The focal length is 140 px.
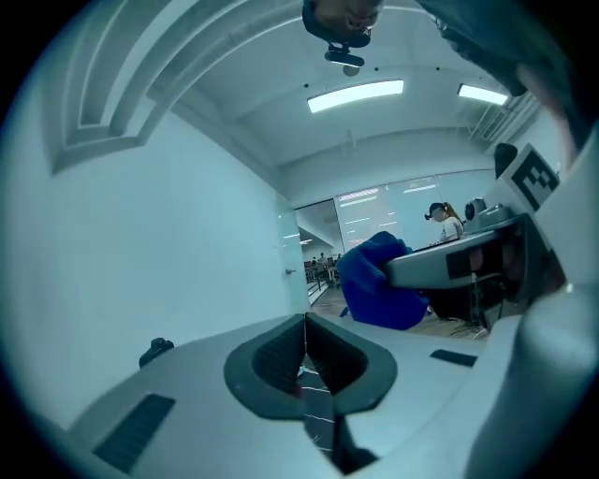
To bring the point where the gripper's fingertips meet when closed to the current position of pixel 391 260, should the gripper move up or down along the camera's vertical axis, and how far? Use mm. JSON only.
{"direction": "up", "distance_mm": 37}

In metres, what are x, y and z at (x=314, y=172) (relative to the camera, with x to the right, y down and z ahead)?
(0.281, -1.480, 2.805)

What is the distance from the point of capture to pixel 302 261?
2757 mm

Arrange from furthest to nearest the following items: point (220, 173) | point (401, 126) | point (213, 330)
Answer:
1. point (401, 126)
2. point (220, 173)
3. point (213, 330)

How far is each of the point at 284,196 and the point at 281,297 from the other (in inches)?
76.59

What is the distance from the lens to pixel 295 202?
2.96 metres

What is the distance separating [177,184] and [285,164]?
2494 millimetres

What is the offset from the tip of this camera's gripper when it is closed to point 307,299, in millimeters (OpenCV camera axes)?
(101, 1040, 2449)

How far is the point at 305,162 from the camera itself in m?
2.84

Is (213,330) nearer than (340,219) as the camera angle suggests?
Yes

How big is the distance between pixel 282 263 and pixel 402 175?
2821 millimetres

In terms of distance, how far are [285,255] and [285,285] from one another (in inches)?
19.24

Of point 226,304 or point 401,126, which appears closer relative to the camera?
point 226,304

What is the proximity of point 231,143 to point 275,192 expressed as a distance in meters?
1.08

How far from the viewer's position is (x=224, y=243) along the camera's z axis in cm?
123.3

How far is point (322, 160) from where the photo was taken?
2738mm

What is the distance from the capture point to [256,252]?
5.438 feet

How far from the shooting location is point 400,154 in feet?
7.36

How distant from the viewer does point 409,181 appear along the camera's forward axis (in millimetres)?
2294

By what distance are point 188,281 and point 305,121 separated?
2.74 m

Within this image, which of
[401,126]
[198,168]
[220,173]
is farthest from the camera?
[401,126]

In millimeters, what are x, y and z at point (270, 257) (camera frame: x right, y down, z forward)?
(-418, 212, 1888)

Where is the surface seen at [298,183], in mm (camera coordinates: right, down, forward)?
(-78, -1269, 2927)

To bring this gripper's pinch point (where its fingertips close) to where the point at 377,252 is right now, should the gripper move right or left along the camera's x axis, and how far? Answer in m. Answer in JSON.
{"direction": "right", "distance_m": 0.060}

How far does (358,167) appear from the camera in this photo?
253.8 cm

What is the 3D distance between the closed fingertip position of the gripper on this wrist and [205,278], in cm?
117.9

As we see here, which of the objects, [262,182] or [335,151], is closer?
[262,182]
